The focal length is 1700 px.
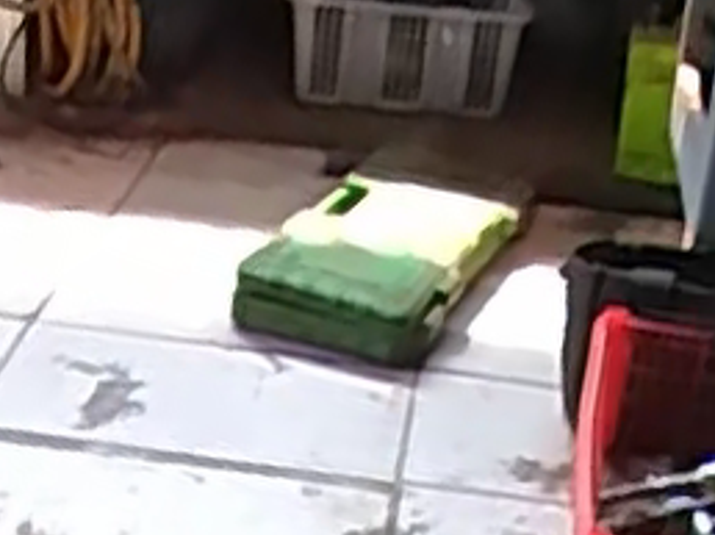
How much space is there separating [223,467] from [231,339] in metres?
0.248

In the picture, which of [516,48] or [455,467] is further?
[516,48]

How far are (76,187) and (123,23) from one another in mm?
208

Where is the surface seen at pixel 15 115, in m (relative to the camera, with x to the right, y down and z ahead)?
(-0.424, -0.189, 2.116)

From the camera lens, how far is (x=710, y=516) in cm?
142.1

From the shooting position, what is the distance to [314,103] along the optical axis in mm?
2323

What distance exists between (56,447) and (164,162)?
72.2 centimetres

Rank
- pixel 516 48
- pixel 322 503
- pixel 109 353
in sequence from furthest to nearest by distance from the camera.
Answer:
pixel 516 48 > pixel 109 353 > pixel 322 503

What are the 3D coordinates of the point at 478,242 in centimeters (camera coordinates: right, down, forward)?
(13.1, -2.7, 184.7)

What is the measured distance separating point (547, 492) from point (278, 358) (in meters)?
0.298

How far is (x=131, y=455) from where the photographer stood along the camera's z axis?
1.508m

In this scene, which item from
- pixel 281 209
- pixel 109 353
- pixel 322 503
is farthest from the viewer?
pixel 281 209

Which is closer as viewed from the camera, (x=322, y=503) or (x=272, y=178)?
(x=322, y=503)

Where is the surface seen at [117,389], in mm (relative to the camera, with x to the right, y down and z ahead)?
(-225, 115, 1601)

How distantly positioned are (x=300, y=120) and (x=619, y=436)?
94.5 cm

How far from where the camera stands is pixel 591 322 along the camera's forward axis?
1.563m

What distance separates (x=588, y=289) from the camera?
1.596 metres

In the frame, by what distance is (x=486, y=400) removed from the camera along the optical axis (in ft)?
5.399

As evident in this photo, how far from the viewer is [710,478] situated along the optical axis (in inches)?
57.45

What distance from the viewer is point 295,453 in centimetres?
160.3

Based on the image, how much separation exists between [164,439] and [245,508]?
14.6 cm

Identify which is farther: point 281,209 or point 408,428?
point 281,209

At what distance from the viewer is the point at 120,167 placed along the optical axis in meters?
2.163
